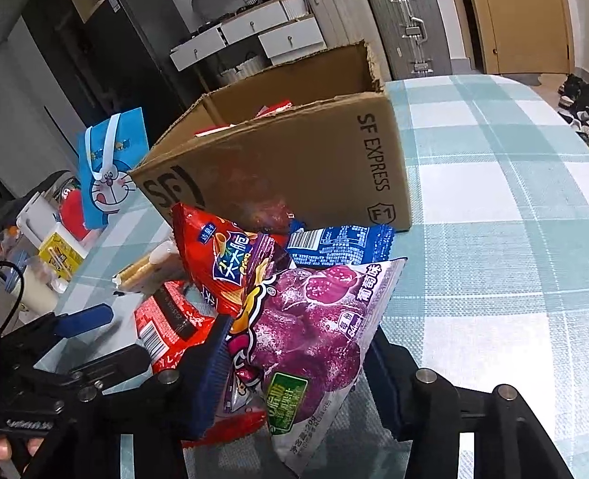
> Taking the chip bag located at (226, 259) as the reference, how far behind it is the point at (178, 175) in depth? In inches, please. Return JSON.
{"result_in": 1.0}
> Taking the point at (373, 93) as the reference, how far behind it is the point at (203, 304) in depth? In inches, please. Return JSON.
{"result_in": 3.6}
> Taking the purple grape candy bag located at (315, 338) as the reference, how far behind it is the point at (478, 152) in depth? In inches, please. Return JSON.
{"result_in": 4.7}
> Taking the blue packet located at (339, 245) as the reference, how far behind it is the point at (360, 67) in depth? In inches, please. Return JSON.
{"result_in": 2.8}
> Taking the point at (435, 324) as the reference, how far behind it is the point at (173, 188) in depth? In inches, please. Return JSON.
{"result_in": 2.7}
